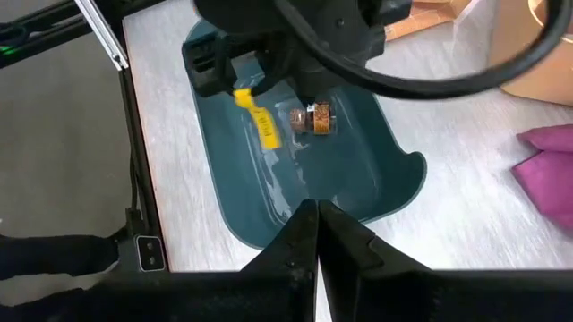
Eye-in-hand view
Q1. Work out which of the point at (14, 255) and the tiny jar located at (312, 118) is closer to the camera.
A1. the tiny jar located at (312, 118)

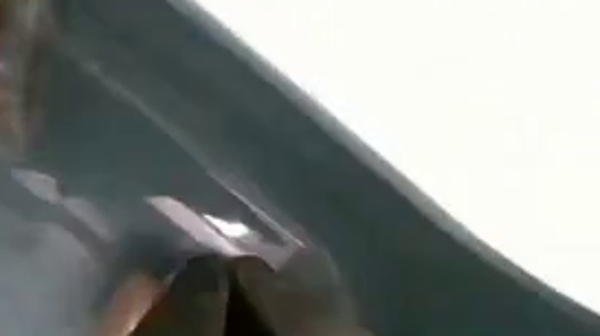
Q2. Work out which of the point at (67, 124) and the point at (537, 161) is closer to the camera.
A2. the point at (67, 124)

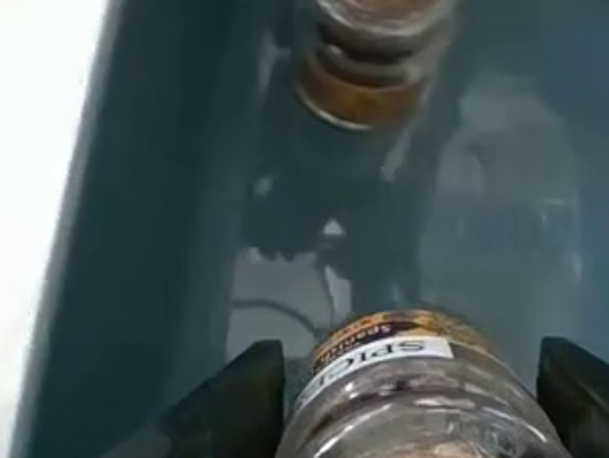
Q3. Work out which of the point at (446, 375) and the point at (555, 300) is closer to the camera.
A3. the point at (446, 375)

